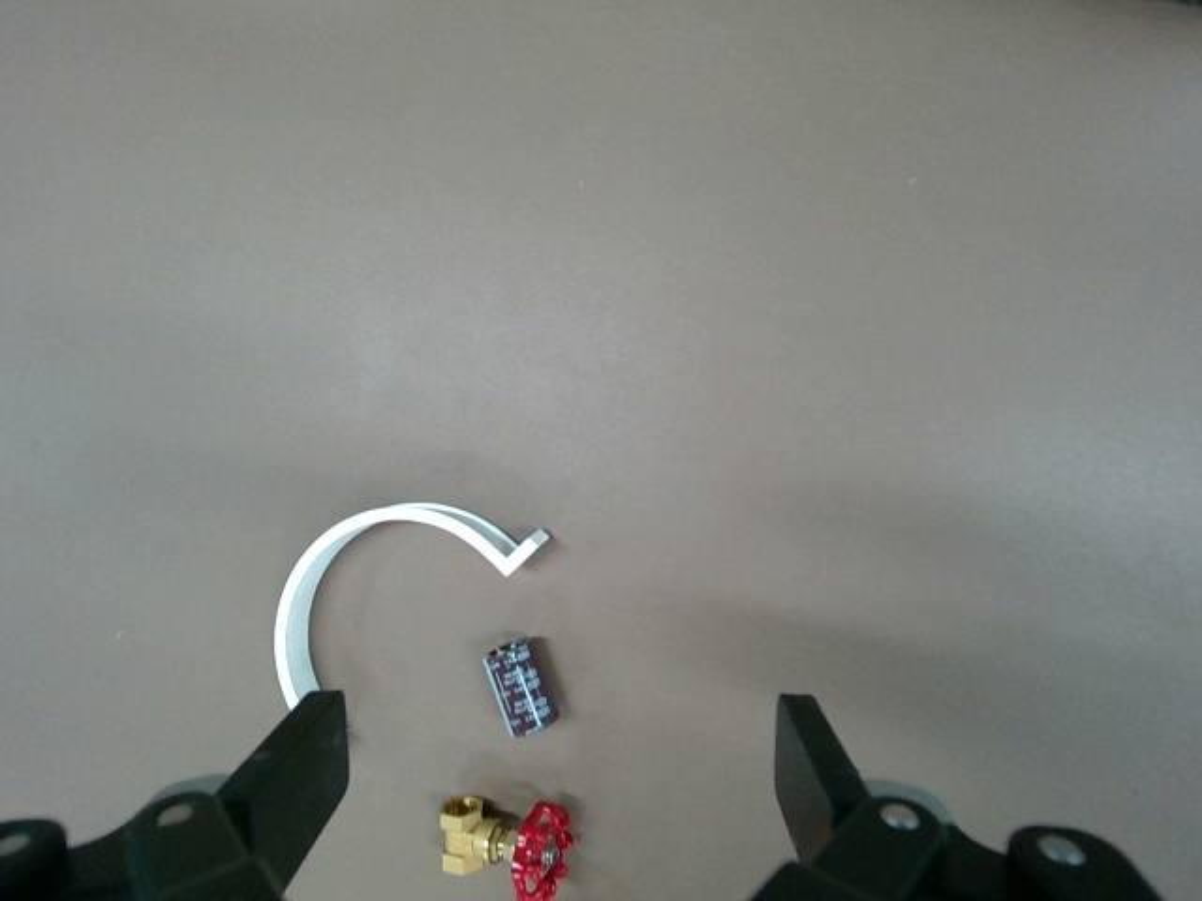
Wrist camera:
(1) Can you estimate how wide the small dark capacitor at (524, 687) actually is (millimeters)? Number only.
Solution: 26
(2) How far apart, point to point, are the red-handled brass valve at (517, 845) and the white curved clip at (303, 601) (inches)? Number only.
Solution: 7.3
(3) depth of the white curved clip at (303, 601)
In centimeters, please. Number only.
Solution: 42.9
